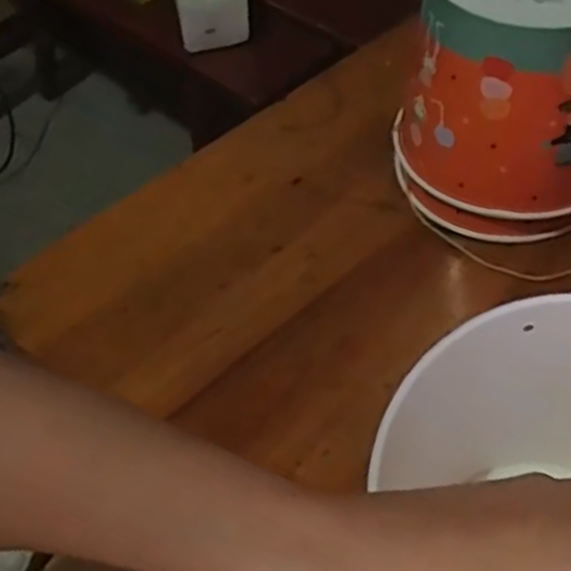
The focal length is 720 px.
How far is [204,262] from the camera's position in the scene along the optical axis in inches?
19.50

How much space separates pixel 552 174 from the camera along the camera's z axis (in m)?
0.436

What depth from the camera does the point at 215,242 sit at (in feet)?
1.658

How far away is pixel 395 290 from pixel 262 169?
146 mm

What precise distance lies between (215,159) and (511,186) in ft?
0.739

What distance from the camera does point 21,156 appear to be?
155.1cm

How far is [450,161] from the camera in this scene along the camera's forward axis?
1.474 ft

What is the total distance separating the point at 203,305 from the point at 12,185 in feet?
3.885

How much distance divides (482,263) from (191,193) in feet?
0.706

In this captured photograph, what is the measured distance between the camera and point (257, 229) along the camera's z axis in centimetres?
50.6

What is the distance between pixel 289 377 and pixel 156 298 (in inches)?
4.12

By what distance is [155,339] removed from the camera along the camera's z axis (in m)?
0.460

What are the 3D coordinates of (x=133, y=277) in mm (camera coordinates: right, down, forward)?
(-101, -7, 494)

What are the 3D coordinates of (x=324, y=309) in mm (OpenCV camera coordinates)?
(26, 15, 468)

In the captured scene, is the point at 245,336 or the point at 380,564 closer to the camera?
the point at 380,564

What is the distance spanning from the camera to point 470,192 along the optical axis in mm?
463

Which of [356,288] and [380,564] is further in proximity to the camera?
[356,288]

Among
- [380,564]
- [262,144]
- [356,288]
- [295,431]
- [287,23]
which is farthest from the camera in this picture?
[287,23]

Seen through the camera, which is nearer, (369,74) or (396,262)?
(396,262)

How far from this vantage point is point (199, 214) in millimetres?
519

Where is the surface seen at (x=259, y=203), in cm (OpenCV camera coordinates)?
(-1.8, -6.0, 52.1)

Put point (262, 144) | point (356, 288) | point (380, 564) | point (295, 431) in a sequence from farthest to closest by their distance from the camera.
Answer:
1. point (262, 144)
2. point (356, 288)
3. point (295, 431)
4. point (380, 564)

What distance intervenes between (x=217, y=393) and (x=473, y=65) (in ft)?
0.797
